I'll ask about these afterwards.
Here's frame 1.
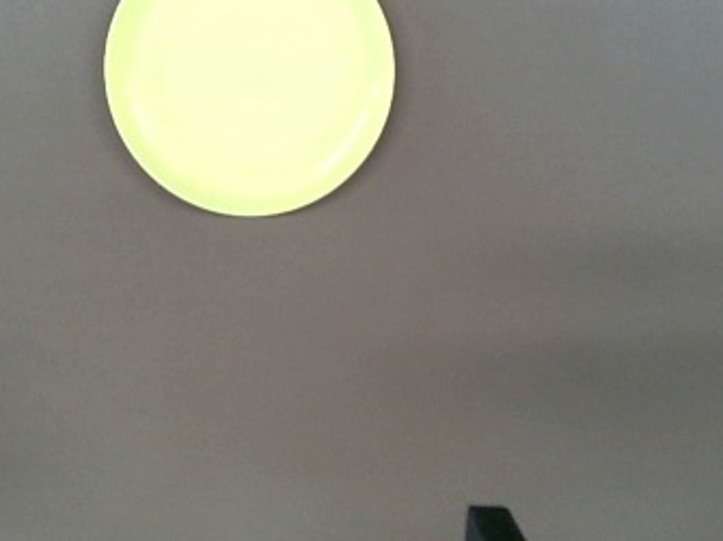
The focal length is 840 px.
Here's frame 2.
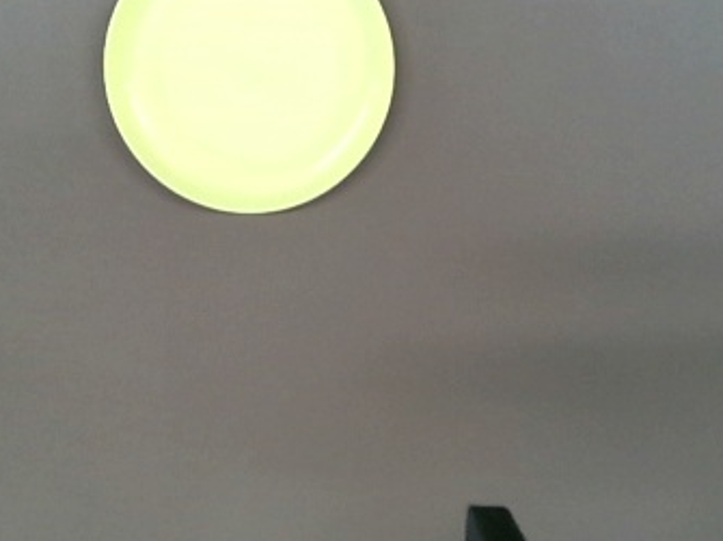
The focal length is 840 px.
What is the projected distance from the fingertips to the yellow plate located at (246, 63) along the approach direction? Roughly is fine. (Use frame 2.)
Roughly 15 inches.
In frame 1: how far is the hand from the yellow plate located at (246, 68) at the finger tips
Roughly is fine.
Close to 16 inches.
